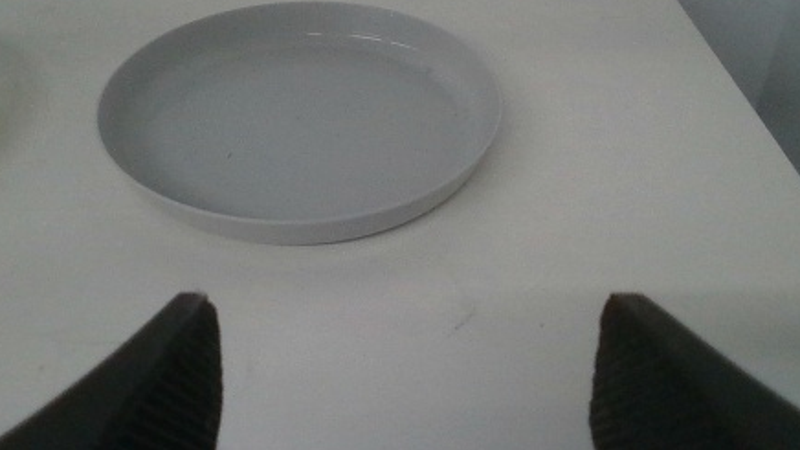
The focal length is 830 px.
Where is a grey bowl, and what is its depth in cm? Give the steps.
Pixel: (300, 118)
Opposite edges: (98, 123), (501, 123)
Apparent size = 501 − 98 = 403 px
Actual size ≈ 18.4 cm
Depth = focal length × actual size ÷ apparent size = 830 × 18.4 ÷ 403 = 37.9 cm
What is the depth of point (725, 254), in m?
0.337
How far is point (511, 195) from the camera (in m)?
0.367
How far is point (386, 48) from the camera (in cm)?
45.9
